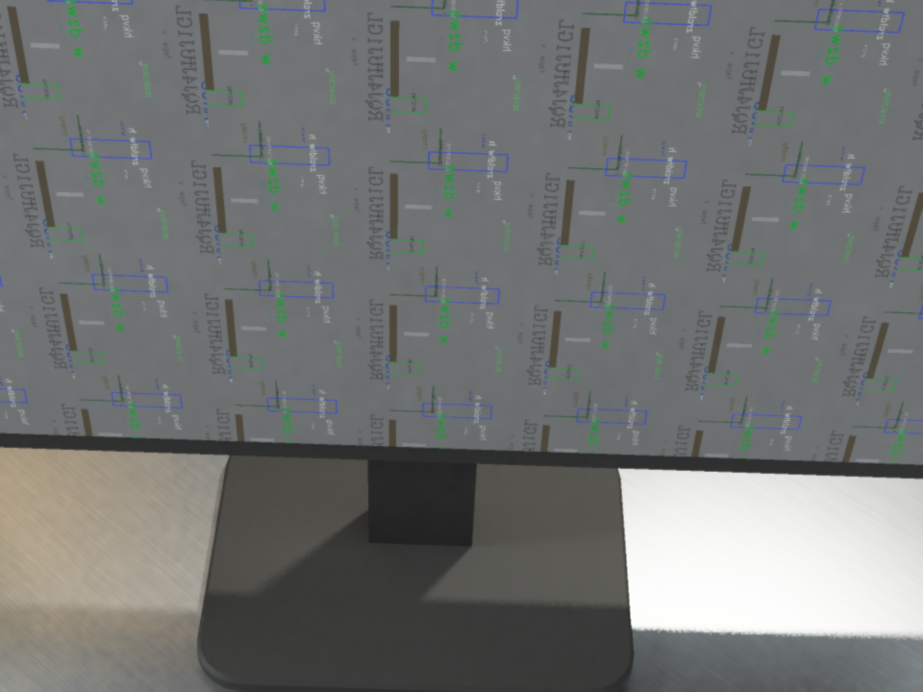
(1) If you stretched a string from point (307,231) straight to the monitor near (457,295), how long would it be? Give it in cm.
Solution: 7.4 cm
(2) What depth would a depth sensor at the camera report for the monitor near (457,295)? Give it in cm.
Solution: 72.6 cm
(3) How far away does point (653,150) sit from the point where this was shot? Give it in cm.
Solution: 67.0 cm
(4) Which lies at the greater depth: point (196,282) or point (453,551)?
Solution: point (453,551)
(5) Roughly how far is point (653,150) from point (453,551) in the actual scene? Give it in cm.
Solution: 28.1 cm
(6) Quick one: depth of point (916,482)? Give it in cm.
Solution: 91.9 cm
